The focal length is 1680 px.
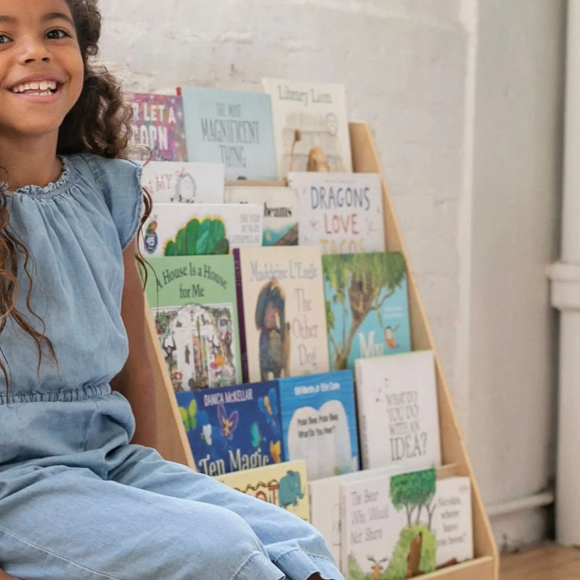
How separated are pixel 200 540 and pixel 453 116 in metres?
2.04

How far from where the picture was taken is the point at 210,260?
2545mm

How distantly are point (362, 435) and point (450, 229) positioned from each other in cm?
95

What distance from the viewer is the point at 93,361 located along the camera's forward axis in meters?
1.93

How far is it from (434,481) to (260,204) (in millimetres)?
573

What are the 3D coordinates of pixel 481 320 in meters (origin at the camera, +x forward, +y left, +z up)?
(3.73, -0.42, -0.07)

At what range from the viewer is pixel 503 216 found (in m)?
3.80

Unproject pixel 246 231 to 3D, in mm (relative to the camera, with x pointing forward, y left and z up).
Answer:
(2650, 69, 91)

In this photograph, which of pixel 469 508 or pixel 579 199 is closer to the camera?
pixel 469 508

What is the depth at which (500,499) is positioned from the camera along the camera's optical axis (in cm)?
380

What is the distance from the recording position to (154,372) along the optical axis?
2.38 m

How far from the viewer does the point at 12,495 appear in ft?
5.96

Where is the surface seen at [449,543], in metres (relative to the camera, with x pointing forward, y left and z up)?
(2.90, -0.27, -0.44)

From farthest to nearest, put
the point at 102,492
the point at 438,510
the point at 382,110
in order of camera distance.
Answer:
the point at 382,110, the point at 438,510, the point at 102,492

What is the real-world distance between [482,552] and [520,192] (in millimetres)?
1136

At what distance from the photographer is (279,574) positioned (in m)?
1.78

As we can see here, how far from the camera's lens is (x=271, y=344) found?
266 centimetres

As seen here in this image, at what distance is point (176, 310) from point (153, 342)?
0.13m

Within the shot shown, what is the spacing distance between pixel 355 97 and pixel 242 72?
0.37m

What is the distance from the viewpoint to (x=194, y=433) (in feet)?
7.99

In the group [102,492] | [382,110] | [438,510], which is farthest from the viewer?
[382,110]

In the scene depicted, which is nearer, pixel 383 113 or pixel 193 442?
pixel 193 442

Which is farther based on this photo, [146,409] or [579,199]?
[579,199]
